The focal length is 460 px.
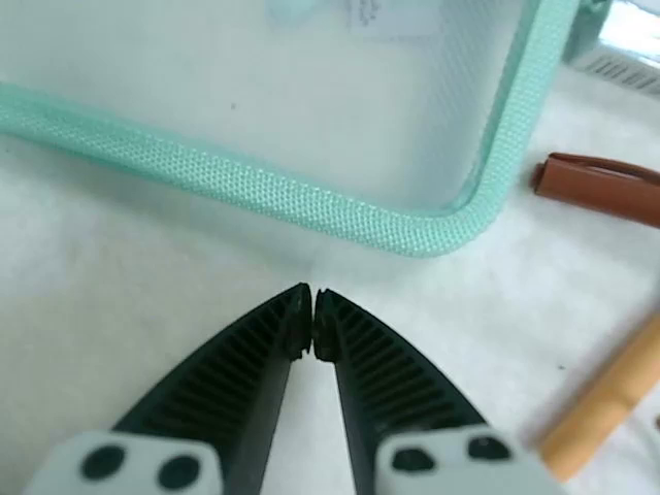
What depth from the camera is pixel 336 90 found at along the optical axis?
0.147 meters

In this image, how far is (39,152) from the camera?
0.473 ft

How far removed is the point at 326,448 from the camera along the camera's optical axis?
0.143 meters

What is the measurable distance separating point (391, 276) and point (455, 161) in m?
0.042

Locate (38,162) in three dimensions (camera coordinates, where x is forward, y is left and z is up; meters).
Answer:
(0.142, 0.092, 0.026)

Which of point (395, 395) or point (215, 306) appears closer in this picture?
point (395, 395)

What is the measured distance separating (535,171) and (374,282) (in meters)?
0.062

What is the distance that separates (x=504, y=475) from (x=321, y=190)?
0.278ft

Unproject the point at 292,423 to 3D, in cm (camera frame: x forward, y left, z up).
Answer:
(14.3, 1.6, -5.4)

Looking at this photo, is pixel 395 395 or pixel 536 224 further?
pixel 536 224

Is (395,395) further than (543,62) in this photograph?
No

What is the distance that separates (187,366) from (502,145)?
10.1 cm

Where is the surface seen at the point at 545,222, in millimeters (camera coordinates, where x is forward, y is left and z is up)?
(145, -63, 8)

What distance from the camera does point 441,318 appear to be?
5.59 inches

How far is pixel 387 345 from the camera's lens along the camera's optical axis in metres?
0.108

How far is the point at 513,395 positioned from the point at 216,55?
0.459ft

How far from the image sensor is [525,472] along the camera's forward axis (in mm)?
71

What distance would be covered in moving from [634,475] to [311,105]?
0.494ft

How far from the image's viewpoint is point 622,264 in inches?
5.69

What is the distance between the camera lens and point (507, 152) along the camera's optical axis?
13.2 cm

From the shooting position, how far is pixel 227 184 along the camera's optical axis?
129 millimetres
